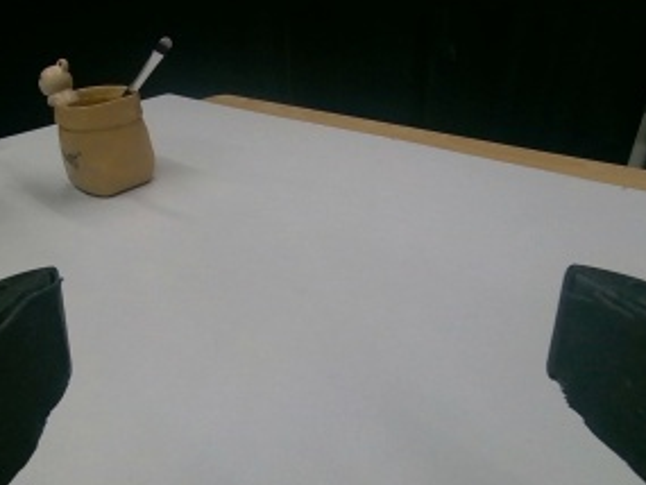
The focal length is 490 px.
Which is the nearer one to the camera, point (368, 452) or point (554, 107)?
point (368, 452)

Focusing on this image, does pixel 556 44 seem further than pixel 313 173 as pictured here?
Yes

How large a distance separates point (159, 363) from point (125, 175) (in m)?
0.223

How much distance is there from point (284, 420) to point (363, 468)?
37 millimetres

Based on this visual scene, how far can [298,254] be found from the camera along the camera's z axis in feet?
1.033

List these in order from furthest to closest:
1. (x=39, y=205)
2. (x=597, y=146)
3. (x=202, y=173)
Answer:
(x=597, y=146) > (x=202, y=173) > (x=39, y=205)

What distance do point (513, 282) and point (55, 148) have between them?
1.547 feet

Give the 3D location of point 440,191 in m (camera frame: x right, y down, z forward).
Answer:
(0.089, -0.039, 0.395)

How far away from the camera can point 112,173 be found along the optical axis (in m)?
0.391

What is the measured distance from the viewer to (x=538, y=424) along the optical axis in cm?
20.2

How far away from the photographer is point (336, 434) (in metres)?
0.196

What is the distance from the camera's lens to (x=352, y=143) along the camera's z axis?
496 mm

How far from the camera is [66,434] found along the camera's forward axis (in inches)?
7.50

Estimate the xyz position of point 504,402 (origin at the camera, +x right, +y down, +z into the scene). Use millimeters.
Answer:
(74, 66, 212)

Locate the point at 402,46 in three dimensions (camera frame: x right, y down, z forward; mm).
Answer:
(226, -571, 1479)

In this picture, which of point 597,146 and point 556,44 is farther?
point 597,146

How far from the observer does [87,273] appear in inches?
11.64

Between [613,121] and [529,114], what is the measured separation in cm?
24.4

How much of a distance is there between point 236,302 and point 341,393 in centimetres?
8.5

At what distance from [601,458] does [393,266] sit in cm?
14.2

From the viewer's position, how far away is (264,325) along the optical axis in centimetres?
25.4

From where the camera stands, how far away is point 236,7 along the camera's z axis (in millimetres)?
1138

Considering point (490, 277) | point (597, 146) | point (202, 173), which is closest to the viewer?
point (490, 277)
